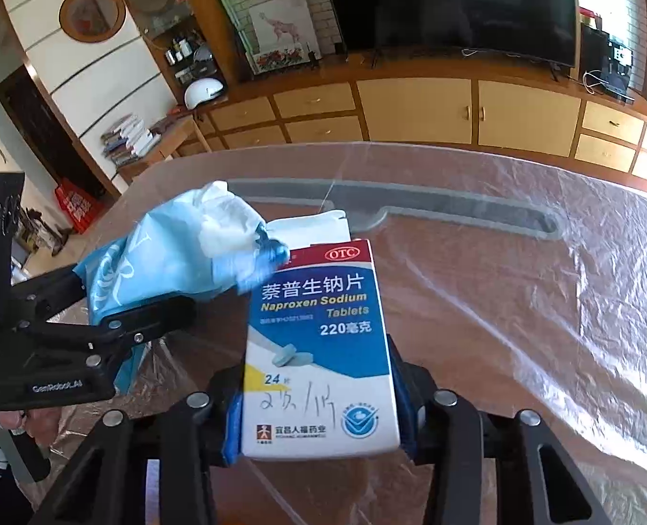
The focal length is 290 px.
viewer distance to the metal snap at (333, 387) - Not in view
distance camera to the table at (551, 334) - 106mm
